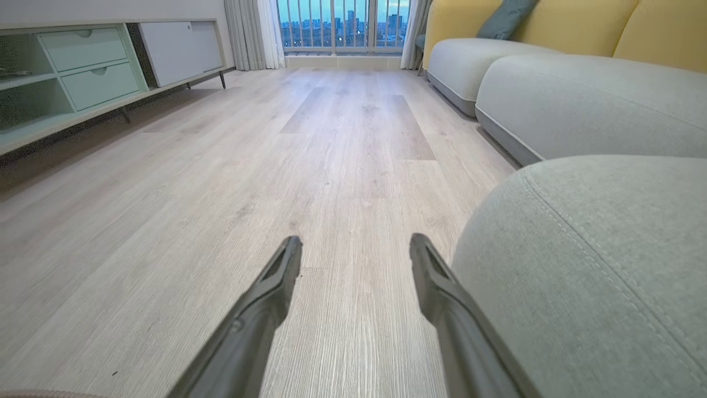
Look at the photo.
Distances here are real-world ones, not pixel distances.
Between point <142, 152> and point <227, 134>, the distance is 37.7 centimeters.
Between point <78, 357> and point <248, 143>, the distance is 98.7 centimeters.
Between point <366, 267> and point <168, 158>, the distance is 102.0 centimeters.
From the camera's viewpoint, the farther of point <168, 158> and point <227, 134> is point <227, 134>.
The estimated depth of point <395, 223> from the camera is 77.8 centimeters.
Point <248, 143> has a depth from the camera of 128.8 centimeters.
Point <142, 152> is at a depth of 121.8 centimeters.
